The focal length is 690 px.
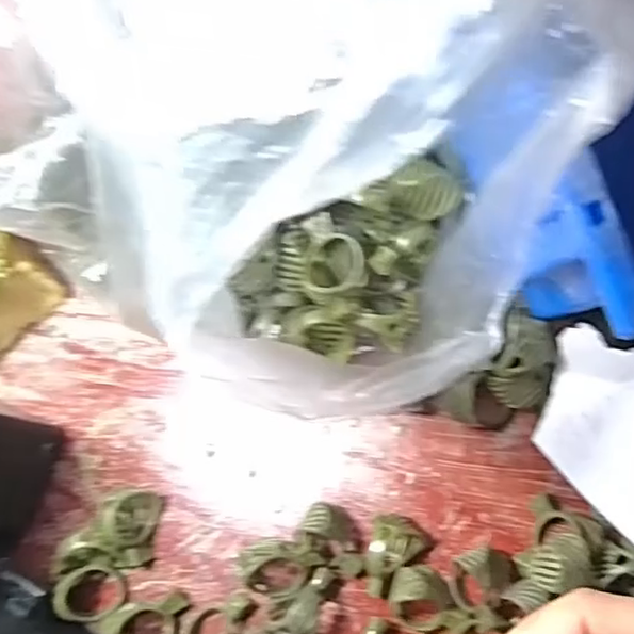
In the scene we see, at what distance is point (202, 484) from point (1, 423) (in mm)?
79

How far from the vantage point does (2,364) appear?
34.7cm

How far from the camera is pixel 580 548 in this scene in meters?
0.23

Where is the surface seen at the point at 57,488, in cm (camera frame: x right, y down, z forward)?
(-11.1, 7.9, 32.2)

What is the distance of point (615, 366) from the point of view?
236 mm

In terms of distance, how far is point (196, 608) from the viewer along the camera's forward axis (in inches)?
11.31

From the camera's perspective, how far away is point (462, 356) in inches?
7.86

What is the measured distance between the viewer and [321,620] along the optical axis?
0.895 ft

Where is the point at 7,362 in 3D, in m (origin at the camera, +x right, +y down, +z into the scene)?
(-0.135, 0.026, 0.348)

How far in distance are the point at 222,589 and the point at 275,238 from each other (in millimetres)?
146

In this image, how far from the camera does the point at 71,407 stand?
33.3 centimetres

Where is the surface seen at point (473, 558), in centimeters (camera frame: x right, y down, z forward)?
(5.9, 9.1, 24.4)

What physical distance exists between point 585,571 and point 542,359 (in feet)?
0.26

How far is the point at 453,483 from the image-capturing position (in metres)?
0.27

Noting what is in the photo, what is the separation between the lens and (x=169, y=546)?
301mm
